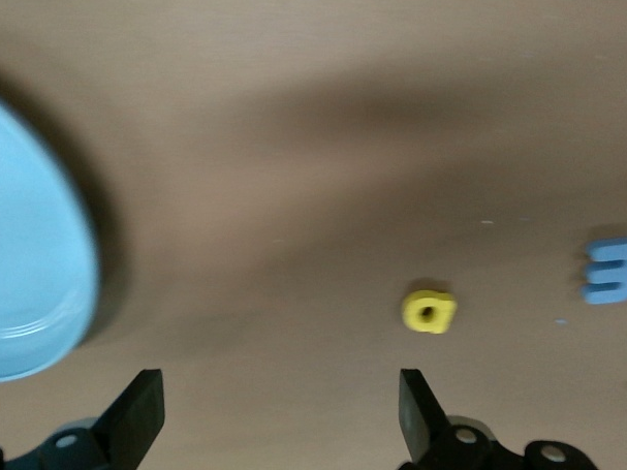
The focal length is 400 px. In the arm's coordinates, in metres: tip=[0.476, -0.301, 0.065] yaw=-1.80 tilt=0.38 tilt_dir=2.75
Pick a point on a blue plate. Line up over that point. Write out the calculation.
Blue plate: at (34, 243)
Going straight down, the gripper lands at: (297, 280)
Offset right in the picture: about -0.143 m
Offset up in the picture: about 0.026 m
Picture right, in the arm's axes = (cos(yaw), sin(yaw)) = (cos(-1.80), sin(-1.80)) = (-0.227, -0.974)
Picture up, in the arm's axes = (-sin(yaw), cos(yaw)) = (0.974, -0.227)
Move = offset right * picture right + offset up * picture up = -0.143 * (-0.227, -0.974) + 0.026 * (0.974, -0.227) = (0.058, 0.133) m
Goal = tip + move = (0.476, -0.301) + (0.058, 0.133) = (0.534, -0.168) m
Length of the move = sqrt(0.058^2 + 0.133^2) = 0.145 m
Lined up before the move (within 0.02 m)? 0.145 >= 0.02, so no
